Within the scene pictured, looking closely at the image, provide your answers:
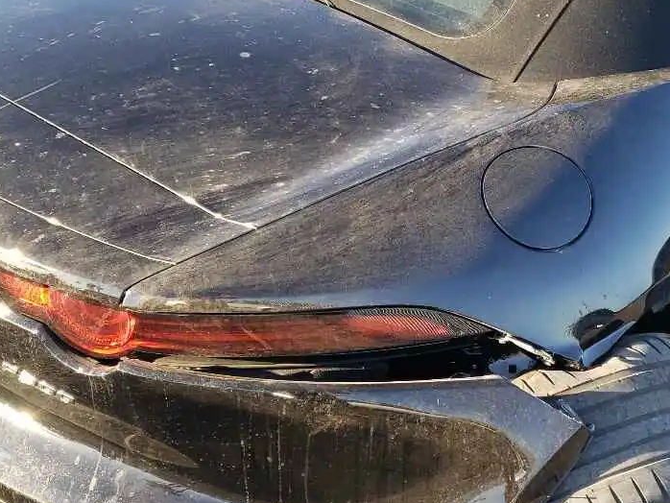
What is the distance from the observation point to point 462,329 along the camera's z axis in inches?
79.3

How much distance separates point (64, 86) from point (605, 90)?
107cm

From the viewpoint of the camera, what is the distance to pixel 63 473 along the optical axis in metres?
2.09

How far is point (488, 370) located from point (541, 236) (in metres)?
0.27

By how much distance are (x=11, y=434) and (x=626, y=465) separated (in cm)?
107

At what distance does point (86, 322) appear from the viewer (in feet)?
6.60

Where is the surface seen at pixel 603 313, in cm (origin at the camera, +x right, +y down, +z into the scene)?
(49, 11, 219)

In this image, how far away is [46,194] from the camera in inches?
83.4

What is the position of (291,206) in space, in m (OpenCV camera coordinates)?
(-0.07, -0.07, 2.09)

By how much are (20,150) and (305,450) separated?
29.9 inches

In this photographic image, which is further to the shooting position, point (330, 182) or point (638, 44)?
point (638, 44)

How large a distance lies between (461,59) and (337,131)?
0.42 metres

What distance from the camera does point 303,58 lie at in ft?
8.41

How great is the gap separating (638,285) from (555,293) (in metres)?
0.24

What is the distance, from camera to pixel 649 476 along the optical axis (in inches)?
83.3

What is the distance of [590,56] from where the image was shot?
2547 mm

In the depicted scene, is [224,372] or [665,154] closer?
[224,372]

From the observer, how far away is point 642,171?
2339 mm

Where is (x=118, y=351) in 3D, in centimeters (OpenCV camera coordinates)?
(-34, 16, 200)

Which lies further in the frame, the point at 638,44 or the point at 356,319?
the point at 638,44

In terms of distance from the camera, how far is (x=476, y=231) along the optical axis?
209 cm
